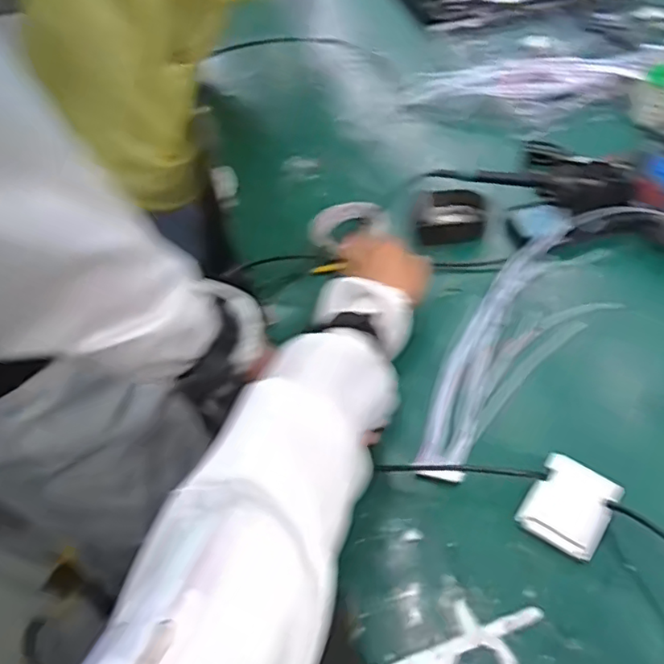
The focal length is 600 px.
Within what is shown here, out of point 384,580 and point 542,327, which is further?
point 542,327

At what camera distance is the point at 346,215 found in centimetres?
78.1

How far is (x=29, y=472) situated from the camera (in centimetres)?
52.5

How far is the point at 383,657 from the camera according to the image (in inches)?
18.51

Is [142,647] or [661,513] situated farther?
[661,513]

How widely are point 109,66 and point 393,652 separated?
0.86 metres

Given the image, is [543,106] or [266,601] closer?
[266,601]

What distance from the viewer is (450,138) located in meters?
0.90

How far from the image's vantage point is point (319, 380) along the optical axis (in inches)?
16.74

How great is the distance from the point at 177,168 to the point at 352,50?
39.8 centimetres

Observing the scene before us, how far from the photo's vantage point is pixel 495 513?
53.2 centimetres

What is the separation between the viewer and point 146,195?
41.40 inches

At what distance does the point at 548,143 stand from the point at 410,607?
0.66 meters

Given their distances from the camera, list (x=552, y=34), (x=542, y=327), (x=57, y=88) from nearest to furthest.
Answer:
(x=542, y=327)
(x=57, y=88)
(x=552, y=34)

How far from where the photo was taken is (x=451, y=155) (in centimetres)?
88.0

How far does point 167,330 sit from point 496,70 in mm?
806

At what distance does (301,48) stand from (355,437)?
38.46 inches

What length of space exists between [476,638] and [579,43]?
0.97 m

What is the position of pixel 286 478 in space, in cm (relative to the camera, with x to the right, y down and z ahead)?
(-2.8, 8.9, 36.7)

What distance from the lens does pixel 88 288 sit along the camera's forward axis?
0.35m

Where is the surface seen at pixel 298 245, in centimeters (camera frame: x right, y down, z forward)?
(-4.4, -11.3, 78.4)

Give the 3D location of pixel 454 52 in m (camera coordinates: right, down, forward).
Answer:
(0.217, -0.495, 1.065)

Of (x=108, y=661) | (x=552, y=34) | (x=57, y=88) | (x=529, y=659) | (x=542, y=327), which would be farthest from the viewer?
(x=552, y=34)
